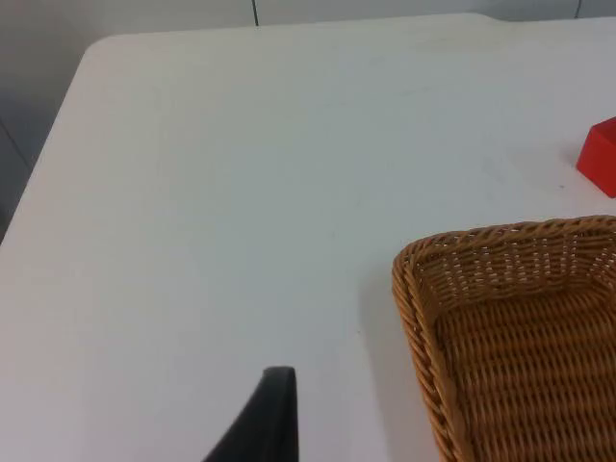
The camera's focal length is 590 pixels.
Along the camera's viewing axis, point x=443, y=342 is 45 centimeters out.
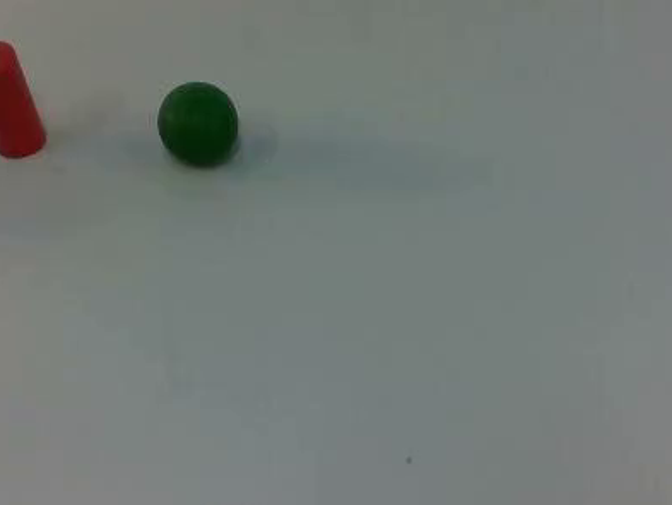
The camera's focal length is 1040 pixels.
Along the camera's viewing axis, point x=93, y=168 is 58 centimeters out.
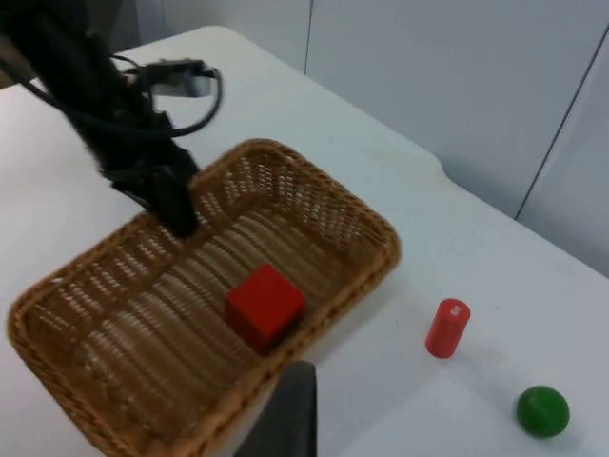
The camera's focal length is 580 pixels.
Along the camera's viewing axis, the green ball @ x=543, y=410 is 51 centimeters out.
